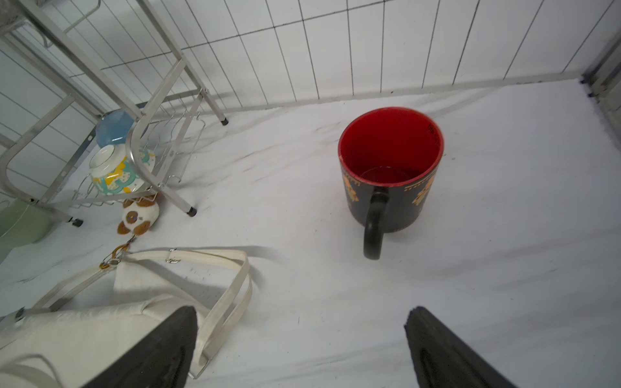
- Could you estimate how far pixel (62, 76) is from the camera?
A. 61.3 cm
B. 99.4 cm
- A. 61.3 cm
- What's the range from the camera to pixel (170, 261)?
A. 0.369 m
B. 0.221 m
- A. 0.369 m
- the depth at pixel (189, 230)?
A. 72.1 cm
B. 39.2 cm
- B. 39.2 cm
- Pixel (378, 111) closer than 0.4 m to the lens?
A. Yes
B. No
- A. Yes
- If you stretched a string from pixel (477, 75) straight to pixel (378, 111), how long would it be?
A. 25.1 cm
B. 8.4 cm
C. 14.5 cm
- A. 25.1 cm
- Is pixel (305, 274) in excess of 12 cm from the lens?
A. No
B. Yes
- B. Yes
